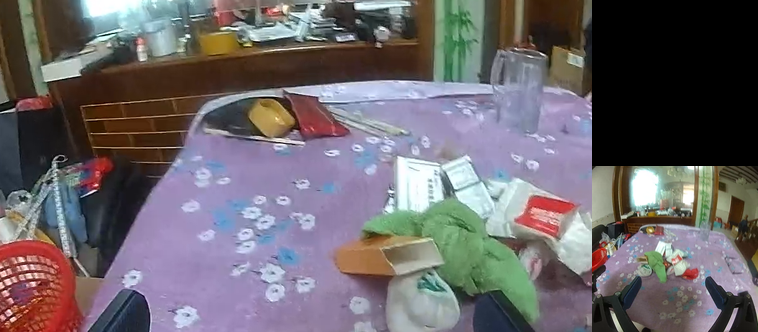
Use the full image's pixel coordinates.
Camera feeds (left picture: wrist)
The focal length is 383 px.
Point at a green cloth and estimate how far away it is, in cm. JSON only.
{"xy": [472, 252], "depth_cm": 28.8}
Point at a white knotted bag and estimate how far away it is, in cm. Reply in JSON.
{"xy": [422, 308], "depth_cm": 27.0}
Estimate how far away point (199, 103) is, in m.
1.033
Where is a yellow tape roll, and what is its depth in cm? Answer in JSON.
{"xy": [272, 119], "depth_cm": 62.5}
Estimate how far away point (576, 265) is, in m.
0.267
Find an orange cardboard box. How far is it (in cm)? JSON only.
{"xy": [378, 258], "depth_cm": 29.3}
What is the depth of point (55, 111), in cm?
108.2
